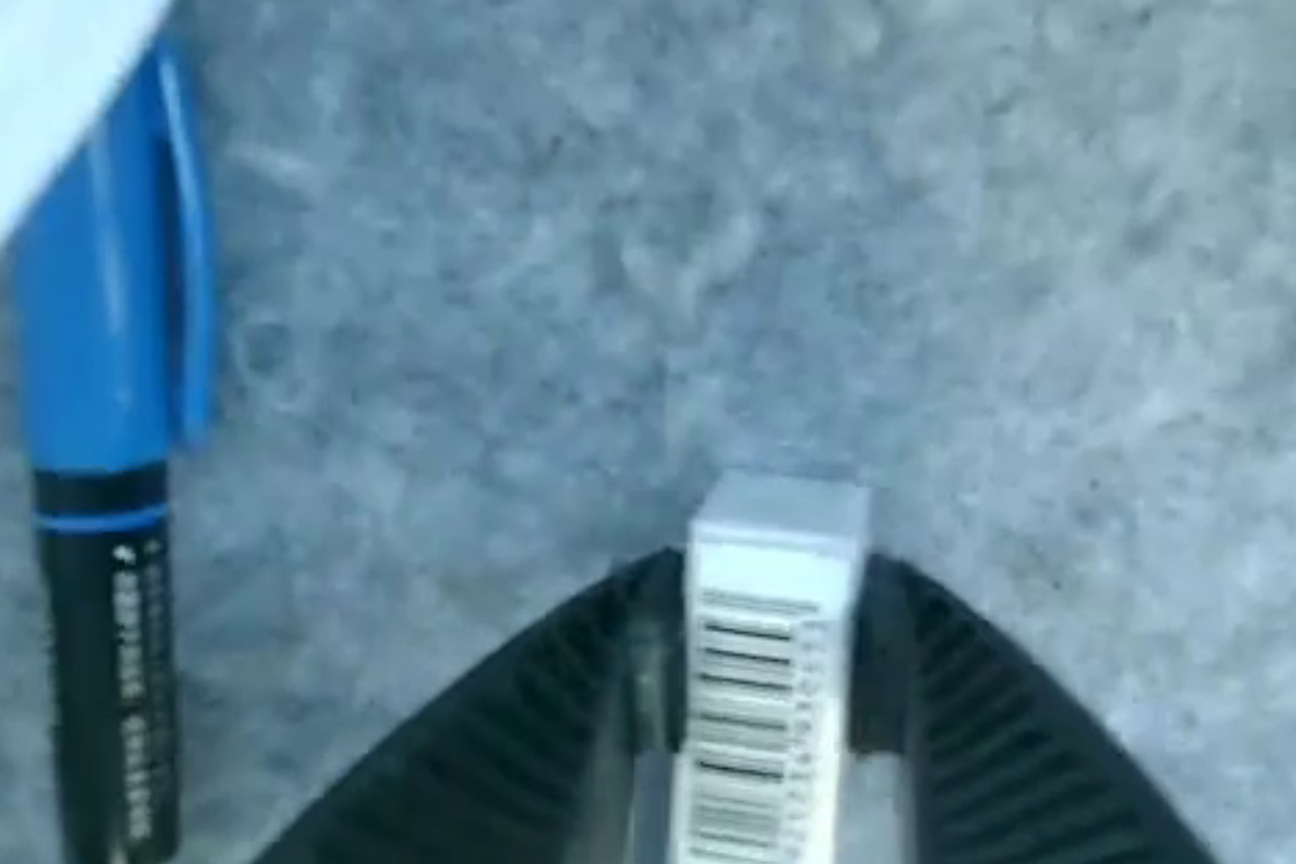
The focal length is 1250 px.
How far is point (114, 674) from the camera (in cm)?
11.6
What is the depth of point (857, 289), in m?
0.120
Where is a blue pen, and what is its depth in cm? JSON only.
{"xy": [114, 344], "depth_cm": 10.9}
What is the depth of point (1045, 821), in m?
0.091
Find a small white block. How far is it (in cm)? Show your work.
Location: (774, 660)
Opposite edges: (678, 744), (844, 755)
Apparent span = √((844 − 678)² + (755 − 744)²) = 166 px
Physical span ≈ 1.6 cm
Distance = focal length × physical span / apparent span = 1250 × 1.6 / 166 = 12.0 cm
